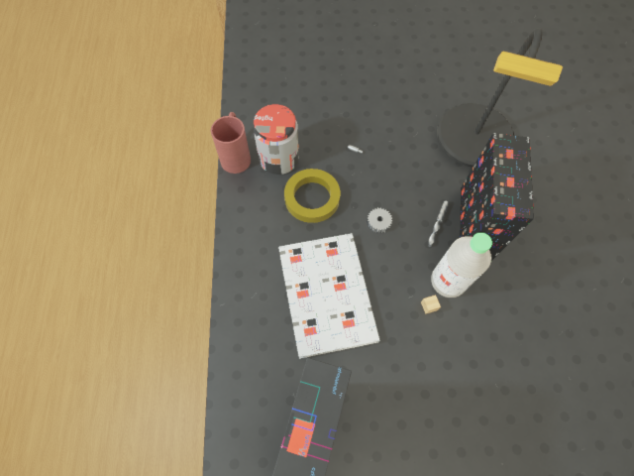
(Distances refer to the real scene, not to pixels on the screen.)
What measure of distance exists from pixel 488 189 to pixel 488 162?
0.182 feet

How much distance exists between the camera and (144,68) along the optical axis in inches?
89.91

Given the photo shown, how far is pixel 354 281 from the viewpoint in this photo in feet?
2.831

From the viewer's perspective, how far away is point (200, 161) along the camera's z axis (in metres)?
2.067

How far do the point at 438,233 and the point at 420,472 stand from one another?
0.437 metres

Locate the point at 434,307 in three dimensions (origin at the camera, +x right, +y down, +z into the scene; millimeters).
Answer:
(215, 128, 837)

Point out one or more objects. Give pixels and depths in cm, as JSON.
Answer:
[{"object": "mug", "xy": [233, 151], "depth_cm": 90.4}, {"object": "book", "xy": [327, 296], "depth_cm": 85.0}, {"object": "block", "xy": [430, 304], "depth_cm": 83.9}]

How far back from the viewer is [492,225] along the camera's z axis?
76.8 centimetres

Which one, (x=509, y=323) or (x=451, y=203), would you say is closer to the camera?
(x=509, y=323)

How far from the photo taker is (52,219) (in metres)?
1.939

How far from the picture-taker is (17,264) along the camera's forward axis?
6.086 feet

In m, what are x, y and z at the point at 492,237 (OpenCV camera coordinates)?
(0.310, -0.001, 0.807)

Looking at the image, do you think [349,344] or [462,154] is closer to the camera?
[349,344]

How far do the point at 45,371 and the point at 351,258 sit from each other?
4.633 feet

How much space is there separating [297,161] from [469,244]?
0.413m

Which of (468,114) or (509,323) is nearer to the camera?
(509,323)

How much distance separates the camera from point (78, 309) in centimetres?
178.1

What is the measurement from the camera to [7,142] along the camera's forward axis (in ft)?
6.875
